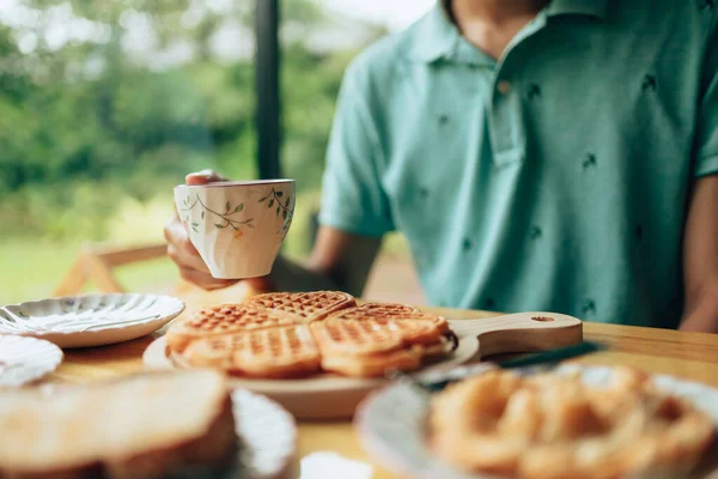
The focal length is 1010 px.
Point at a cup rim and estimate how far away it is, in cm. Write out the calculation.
Location: (236, 183)
Edges: (175, 187), (293, 180)
Span in pixels = sqrt((293 - 175)**2 + (187 - 180)**2) = 118 px
Actual span ~ 8.4 cm
Depth = focal length * actual span / span in pixels = 1010 * 8.4 / 118 = 71.9 cm
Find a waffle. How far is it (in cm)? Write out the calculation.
Location: (308, 337)
Edges: (166, 339), (449, 332)
Span in pixels = sqrt((449 - 166)**2 + (339 - 332)**2) = 283 px
Actual span ~ 18.5 cm
Depth = focal length * actual span / span in pixels = 1010 * 18.5 / 283 = 66.0 cm
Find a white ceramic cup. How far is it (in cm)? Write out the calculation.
Location: (237, 223)
Edges: (180, 218), (290, 224)
Span in pixels = sqrt((290 - 180)**2 + (224 - 218)**2) = 110 px
Actual span ~ 7.8 cm
Depth = focal length * actual span / span in pixels = 1010 * 7.8 / 110 = 71.6 cm
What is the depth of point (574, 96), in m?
1.029
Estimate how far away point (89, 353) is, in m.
0.710
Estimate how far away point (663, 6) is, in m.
1.014
